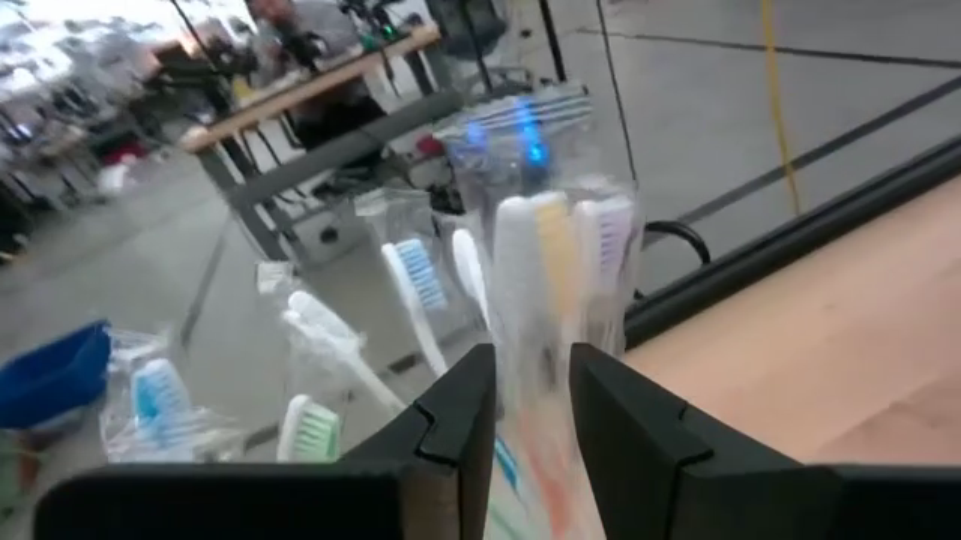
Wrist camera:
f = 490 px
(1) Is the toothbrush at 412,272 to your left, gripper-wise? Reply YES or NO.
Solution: YES
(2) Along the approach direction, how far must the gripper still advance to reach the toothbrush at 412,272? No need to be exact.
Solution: About 8 centimetres
